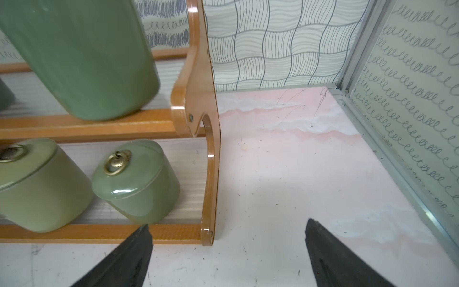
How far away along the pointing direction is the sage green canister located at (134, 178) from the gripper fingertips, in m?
0.062 m
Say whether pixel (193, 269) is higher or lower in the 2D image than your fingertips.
lower
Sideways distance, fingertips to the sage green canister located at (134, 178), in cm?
left by 9.2 cm
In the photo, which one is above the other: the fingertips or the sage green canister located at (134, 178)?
the sage green canister located at (134, 178)
